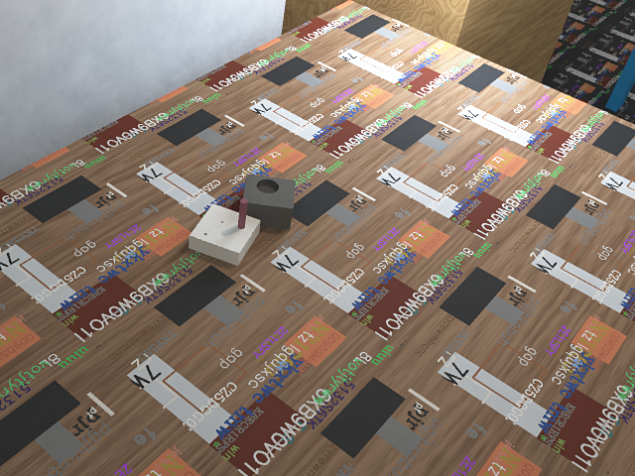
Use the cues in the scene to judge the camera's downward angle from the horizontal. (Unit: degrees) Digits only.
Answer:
42
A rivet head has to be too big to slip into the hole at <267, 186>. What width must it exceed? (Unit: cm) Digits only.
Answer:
3.3
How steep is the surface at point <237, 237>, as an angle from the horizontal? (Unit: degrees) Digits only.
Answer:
0
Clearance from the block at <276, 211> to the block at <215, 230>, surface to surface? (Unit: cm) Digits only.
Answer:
0.6
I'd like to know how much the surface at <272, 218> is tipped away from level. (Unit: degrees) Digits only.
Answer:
90
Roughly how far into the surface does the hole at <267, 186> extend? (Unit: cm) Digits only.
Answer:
1.1
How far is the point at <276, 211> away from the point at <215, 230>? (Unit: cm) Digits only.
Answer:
9.6
